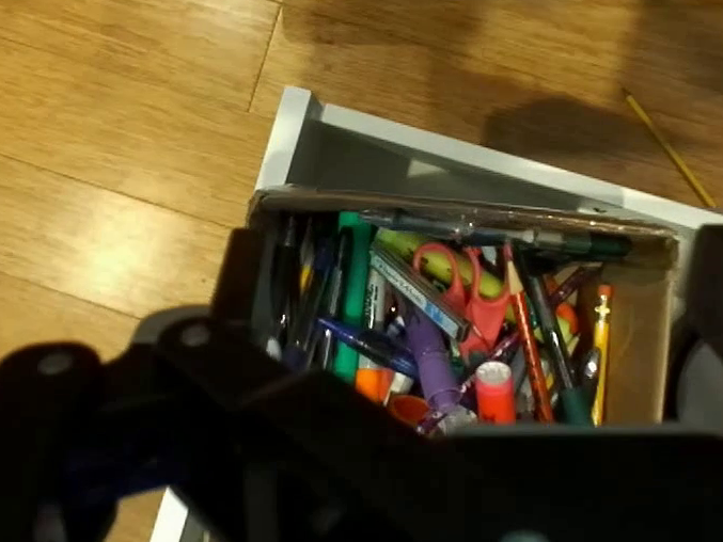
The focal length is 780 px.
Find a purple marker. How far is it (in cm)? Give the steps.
Pixel: (420, 330)
Edges: (416, 307), (447, 410)
Apparent span = √((447 − 416)² + (410 − 307)²) = 108 px
True span ≈ 5.4 cm
Depth = focal length × true span / apparent span = 780 × 5.4 / 108 = 39.0 cm
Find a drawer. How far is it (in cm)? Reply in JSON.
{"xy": [340, 150], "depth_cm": 50.2}
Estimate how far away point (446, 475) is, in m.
0.078
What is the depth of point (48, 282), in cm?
96.4
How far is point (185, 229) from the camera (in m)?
0.956
